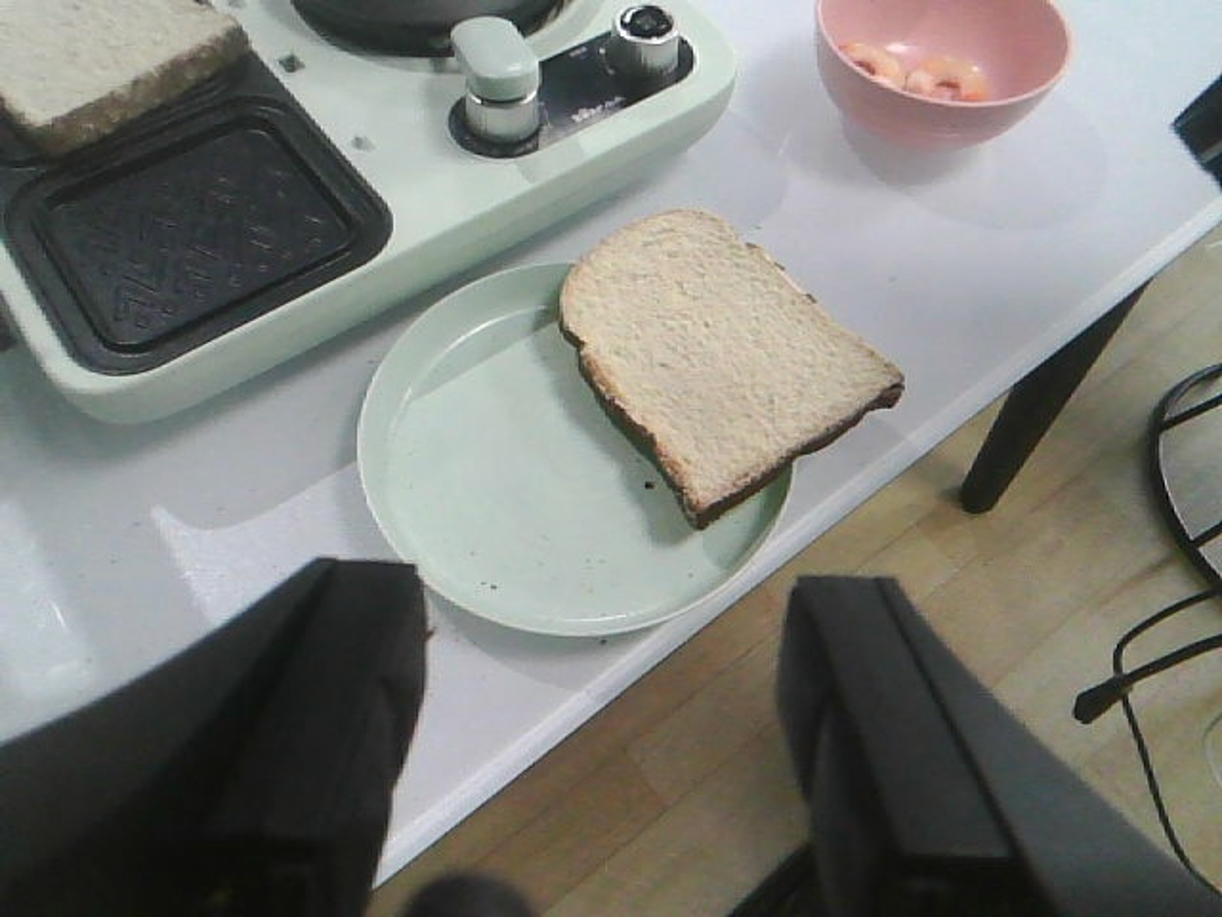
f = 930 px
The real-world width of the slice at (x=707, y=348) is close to 4.0 inches.
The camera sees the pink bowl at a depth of 20.6 inches.
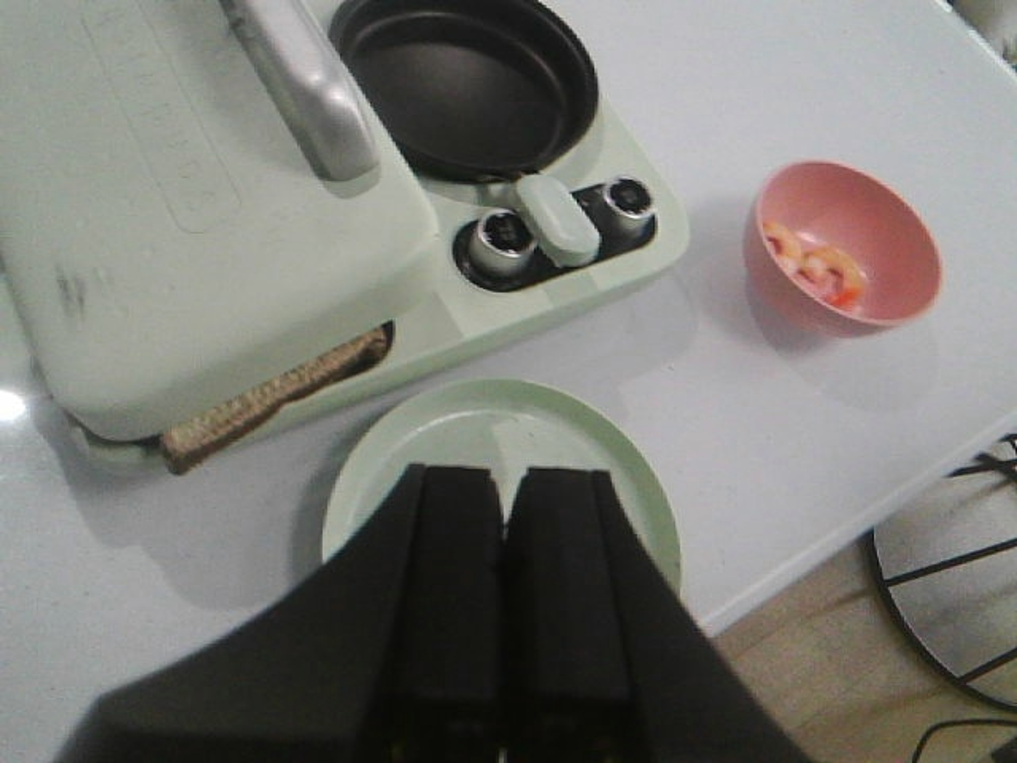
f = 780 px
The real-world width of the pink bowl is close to 5.3 inches.
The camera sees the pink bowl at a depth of 22.1 inches.
